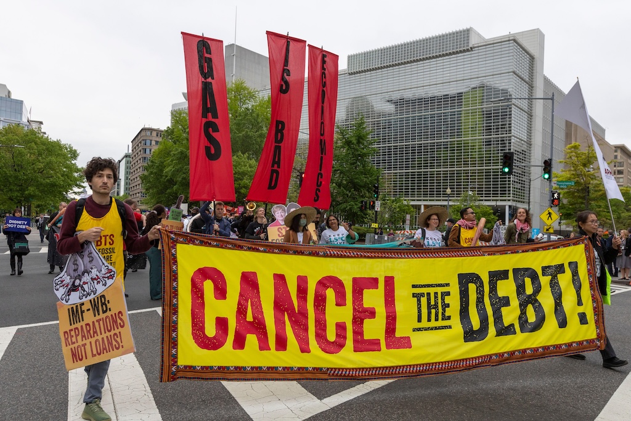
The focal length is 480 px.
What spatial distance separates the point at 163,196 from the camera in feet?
157

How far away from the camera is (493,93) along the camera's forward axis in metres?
63.1

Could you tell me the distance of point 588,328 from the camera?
5047 mm

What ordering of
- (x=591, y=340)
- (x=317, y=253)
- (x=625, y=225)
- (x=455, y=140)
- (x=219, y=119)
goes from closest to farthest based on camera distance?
1. (x=317, y=253)
2. (x=591, y=340)
3. (x=219, y=119)
4. (x=625, y=225)
5. (x=455, y=140)

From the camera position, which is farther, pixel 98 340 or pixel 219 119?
pixel 219 119

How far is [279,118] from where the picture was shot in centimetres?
845

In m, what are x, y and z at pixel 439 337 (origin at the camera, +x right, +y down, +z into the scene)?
(1.12, 1.15, 4.32)

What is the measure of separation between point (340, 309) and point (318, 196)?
5.12 meters

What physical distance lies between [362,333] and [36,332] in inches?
181

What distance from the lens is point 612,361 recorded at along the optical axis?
522 cm

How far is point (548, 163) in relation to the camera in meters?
21.6

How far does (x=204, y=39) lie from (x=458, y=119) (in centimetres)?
6499

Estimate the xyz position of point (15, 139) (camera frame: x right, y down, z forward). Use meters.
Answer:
(-30.24, -7.13, 48.00)

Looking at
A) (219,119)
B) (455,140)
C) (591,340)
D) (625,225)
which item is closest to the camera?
(591,340)

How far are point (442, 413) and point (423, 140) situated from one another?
227ft

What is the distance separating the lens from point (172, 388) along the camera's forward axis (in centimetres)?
424

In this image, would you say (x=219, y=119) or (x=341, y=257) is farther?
(x=219, y=119)

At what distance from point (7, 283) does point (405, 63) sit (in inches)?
2677

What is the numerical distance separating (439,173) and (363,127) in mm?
42306

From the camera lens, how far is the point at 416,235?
8.52 metres

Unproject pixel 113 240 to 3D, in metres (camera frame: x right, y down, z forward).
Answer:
(-1.61, 0.24, 3.80)

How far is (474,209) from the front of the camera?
5950 centimetres
